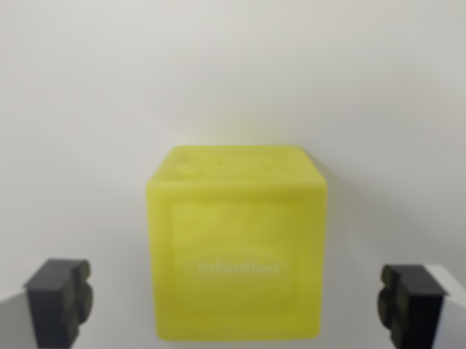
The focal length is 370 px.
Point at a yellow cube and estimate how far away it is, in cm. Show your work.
Location: (237, 212)
Edge pixels: (149, 243), (323, 243)
Apparent size = 323 - 149 = 174 px
Real size: about 5.5 cm
Depth = focal length * real size / apparent size = 370 * 5.5 / 174 = 11.7 cm
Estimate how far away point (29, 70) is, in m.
0.149
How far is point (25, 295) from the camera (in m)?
0.087
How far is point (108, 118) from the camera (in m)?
0.155
